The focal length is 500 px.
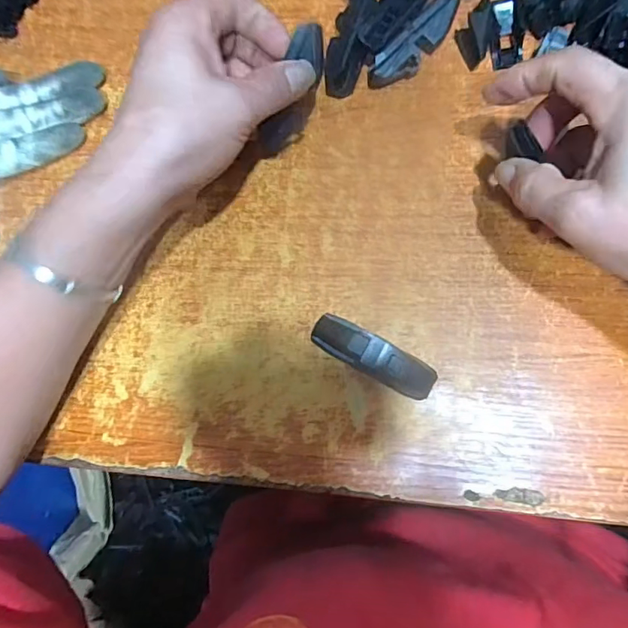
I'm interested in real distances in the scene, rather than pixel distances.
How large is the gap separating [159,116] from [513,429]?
9.62 inches

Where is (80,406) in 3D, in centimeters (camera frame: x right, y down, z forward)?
(-14.3, 5.7, 30.6)

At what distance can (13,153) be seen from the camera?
0.327 meters

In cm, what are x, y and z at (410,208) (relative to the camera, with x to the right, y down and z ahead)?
(6.0, -6.5, 30.7)

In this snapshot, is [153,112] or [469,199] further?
[469,199]

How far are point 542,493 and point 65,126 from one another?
14.46 inches

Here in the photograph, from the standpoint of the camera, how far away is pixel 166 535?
733 millimetres

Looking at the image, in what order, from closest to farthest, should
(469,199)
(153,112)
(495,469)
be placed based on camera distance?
1. (153,112)
2. (495,469)
3. (469,199)

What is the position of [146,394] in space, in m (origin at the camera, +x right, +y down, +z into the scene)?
(-0.102, 0.050, 0.304)

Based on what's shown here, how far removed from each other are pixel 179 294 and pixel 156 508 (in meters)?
0.544

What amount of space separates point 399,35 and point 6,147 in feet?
0.849

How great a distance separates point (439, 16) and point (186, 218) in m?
0.205

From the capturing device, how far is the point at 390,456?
0.919 ft

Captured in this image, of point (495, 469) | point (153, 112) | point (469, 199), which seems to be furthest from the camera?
point (469, 199)

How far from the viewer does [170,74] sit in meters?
0.235

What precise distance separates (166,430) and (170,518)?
0.514 metres

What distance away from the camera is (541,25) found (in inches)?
12.25

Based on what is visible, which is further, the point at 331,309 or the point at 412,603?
the point at 331,309

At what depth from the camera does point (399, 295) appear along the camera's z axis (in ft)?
0.976

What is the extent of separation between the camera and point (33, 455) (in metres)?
0.300

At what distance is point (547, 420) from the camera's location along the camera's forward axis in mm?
273

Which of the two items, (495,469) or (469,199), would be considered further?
(469,199)

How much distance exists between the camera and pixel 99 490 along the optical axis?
2.426 ft
